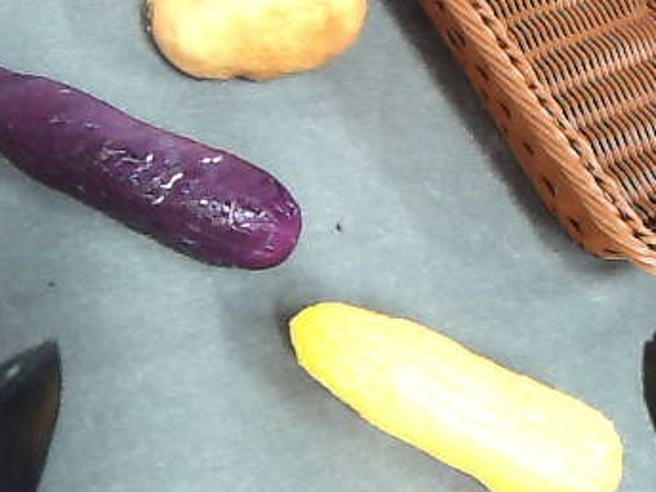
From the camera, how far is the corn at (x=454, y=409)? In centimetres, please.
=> roughly 31.0 centimetres
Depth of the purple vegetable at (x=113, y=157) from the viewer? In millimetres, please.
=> roughly 316 millimetres
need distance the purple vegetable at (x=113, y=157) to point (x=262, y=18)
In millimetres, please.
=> roughly 88 millimetres
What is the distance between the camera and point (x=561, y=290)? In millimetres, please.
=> roughly 396 millimetres
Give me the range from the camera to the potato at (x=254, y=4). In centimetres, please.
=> roughly 35.1 centimetres
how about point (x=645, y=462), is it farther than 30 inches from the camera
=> no
